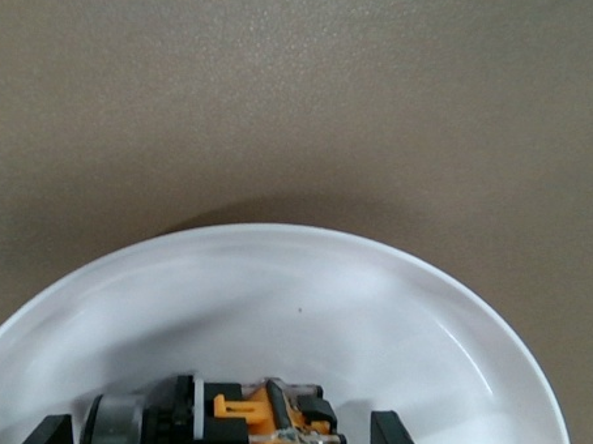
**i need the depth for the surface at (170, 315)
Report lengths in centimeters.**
Around 14.0 centimeters.

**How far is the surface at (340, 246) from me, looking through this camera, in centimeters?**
Around 13.5 centimeters.

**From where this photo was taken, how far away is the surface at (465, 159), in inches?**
Around 5.8 inches.

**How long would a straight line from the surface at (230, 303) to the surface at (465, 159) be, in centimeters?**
Around 7.8 centimeters.

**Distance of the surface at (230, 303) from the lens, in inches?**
Around 5.6 inches.

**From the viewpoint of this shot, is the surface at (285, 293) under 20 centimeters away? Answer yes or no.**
Yes.

